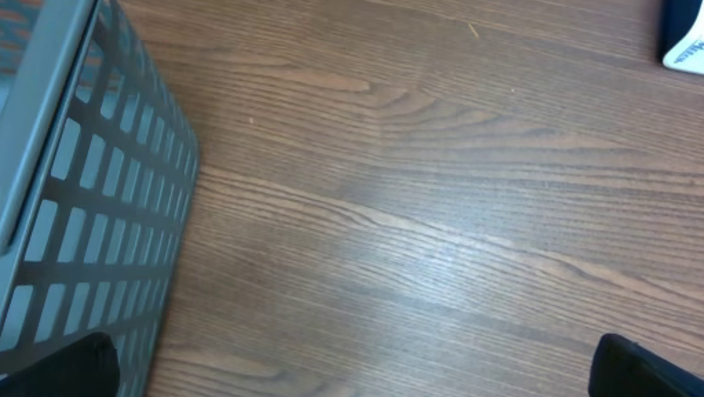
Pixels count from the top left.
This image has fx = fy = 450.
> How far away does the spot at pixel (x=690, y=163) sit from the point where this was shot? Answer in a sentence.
The camera depth at the spot at pixel (x=690, y=163) is 435 mm.
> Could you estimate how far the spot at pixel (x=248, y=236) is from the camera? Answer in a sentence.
The spot at pixel (x=248, y=236) sits 419 mm from the camera.
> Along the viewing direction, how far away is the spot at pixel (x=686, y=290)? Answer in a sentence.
From the lens, the spot at pixel (x=686, y=290) is about 413 mm away.
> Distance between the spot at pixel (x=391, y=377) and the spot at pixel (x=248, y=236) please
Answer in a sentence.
The estimated distance from the spot at pixel (x=248, y=236) to the spot at pixel (x=391, y=377) is 183 mm.
